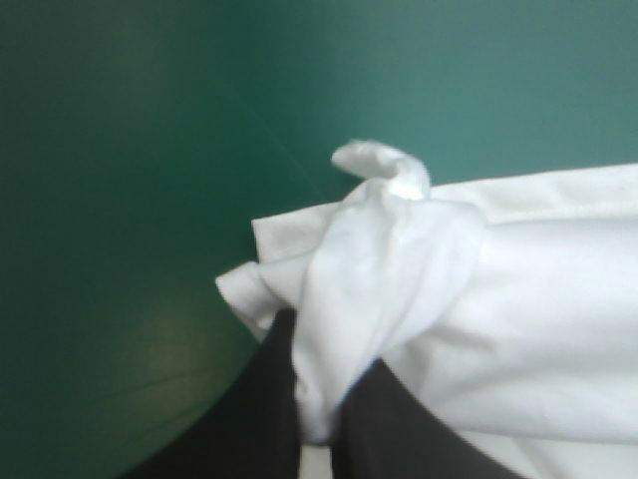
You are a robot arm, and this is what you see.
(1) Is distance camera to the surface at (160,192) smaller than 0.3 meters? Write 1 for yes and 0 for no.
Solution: 1
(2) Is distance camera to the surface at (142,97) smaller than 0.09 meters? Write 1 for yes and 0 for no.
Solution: 0
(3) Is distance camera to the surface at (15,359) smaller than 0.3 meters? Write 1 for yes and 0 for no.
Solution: 1
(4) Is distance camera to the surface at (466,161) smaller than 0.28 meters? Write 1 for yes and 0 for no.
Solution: 1
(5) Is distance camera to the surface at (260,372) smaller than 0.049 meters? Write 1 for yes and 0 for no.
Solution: 0
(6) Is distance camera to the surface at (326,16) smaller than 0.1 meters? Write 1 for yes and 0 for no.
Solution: 0
